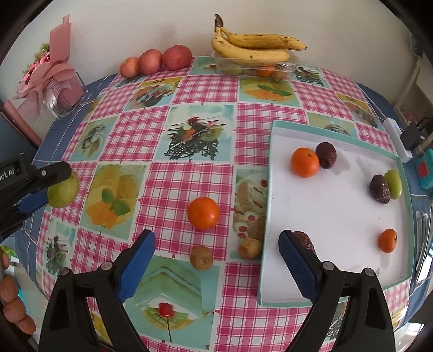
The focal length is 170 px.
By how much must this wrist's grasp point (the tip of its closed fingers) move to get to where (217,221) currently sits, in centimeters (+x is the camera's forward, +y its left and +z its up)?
(4.3, -0.1, 0.0)

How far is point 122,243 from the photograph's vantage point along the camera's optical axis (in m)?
0.18

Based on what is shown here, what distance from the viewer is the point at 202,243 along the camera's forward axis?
180 mm

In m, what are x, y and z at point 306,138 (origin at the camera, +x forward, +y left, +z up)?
(0.215, -0.136, 0.072)

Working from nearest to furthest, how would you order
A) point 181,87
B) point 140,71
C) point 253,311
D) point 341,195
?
1. point 253,311
2. point 341,195
3. point 181,87
4. point 140,71

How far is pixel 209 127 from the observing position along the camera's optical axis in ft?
0.81

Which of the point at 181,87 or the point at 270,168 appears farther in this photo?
the point at 181,87

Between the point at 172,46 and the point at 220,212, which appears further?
the point at 172,46

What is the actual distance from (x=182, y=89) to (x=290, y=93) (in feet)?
0.70

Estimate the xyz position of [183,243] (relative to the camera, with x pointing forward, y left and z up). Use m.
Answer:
(0.181, 0.037, -0.067)

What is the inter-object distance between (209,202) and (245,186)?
0.05 metres

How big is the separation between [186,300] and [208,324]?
0.128ft

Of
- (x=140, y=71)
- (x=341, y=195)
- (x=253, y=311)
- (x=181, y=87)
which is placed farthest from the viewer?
(x=140, y=71)

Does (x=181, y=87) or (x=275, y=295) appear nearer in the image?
(x=275, y=295)

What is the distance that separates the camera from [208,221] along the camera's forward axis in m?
0.17

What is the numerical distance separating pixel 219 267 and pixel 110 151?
258 millimetres

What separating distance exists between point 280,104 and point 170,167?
0.696 ft

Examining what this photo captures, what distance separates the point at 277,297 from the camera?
0.14m

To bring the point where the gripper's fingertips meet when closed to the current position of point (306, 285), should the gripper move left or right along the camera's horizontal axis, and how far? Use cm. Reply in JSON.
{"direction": "right", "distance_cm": 4.6}

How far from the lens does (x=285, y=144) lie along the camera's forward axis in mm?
218

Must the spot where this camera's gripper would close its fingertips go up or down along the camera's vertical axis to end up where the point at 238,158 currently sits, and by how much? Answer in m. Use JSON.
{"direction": "up", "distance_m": 0.074}

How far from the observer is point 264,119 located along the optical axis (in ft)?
0.79

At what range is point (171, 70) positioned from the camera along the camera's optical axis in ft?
1.15

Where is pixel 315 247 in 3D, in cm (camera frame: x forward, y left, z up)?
(16.1, -11.8, -7.2)

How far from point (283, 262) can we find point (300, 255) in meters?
0.10

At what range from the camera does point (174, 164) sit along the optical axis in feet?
0.73

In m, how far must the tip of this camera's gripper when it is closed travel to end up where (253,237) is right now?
0.07
